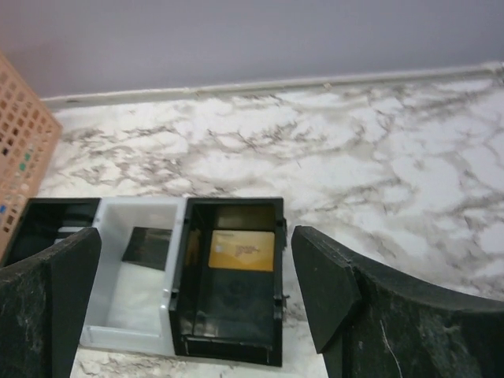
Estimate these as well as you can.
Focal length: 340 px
Side offset from my fingertips to the gold card @ 242,250?
That's 4.9 cm to the right.
Moving forward 20 cm along where it's aimed, does the hand stay short of the gold card @ 242,250?
no
